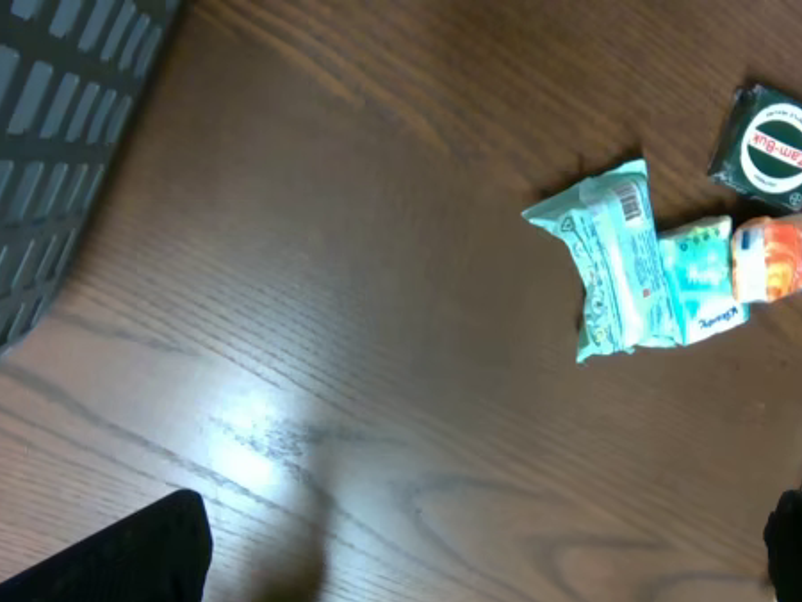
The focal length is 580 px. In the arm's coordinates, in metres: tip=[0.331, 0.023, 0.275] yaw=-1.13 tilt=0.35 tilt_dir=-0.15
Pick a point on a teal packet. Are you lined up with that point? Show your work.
Teal packet: at (599, 214)
Where the gripper would land: (394, 300)
Error right in the picture ≈ 0.121 m
Error up in the picture ≈ 0.055 m
Picture right, in the arm's axes = (cos(yaw), sin(yaw)) = (cos(-1.13), sin(-1.13)) = (0.427, -0.904)
Picture up, in the arm's axes = (-sin(yaw), cos(yaw)) = (0.904, 0.427)
Move = error right × picture right + error up × picture up = 0.121 × (0.427, -0.904) + 0.055 × (0.904, 0.427) = (0.101, -0.086) m
New position = tip + move = (0.331, 0.023) + (0.101, -0.086) = (0.432, -0.063) m
Distance to move = √(0.101² + (-0.086)²) = 0.133 m
Lined up (within 0.02 m)? 0.133 ≥ 0.02, so no
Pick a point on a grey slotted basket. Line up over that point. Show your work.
Grey slotted basket: at (29, 68)
Where the gripper would land: (394, 300)
Error right in the picture ≈ -0.131 m
Error up in the picture ≈ 0.102 m
Picture right, in the arm's axes = (cos(yaw), sin(yaw)) = (cos(-1.13), sin(-1.13)) = (0.427, -0.904)
Picture up, in the arm's axes = (-sin(yaw), cos(yaw)) = (0.904, 0.427)
Move = error right × picture right + error up × picture up = -0.131 × (0.427, -0.904) + 0.102 × (0.904, 0.427) = (0.036, 0.162) m
New position = tip + move = (0.331, 0.023) + (0.036, 0.162) = (0.367, 0.185) m
Distance to move = √(0.036² + 0.162²) = 0.166 m
Already lined up (within 0.02 m)? 0.166 ≥ 0.02, so no
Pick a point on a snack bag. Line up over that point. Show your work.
Snack bag: at (774, 241)
Where the gripper would land: (394, 300)
Error right in the picture ≈ 0.231 m
Error up in the picture ≈ 0.040 m
Picture right, in the arm's axes = (cos(yaw), sin(yaw)) = (cos(-1.13), sin(-1.13)) = (0.427, -0.904)
Picture up, in the arm's axes = (-sin(yaw), cos(yaw)) = (0.904, 0.427)
Move = error right × picture right + error up × picture up = 0.231 × (0.427, -0.904) + 0.040 × (0.904, 0.427) = (0.135, -0.192) m
New position = tip + move = (0.331, 0.023) + (0.135, -0.192) = (0.466, -0.169) m
Distance to move = √(0.135² + (-0.192)²) = 0.235 m
Already lined up (within 0.02 m)? 0.235 ≥ 0.02, so no
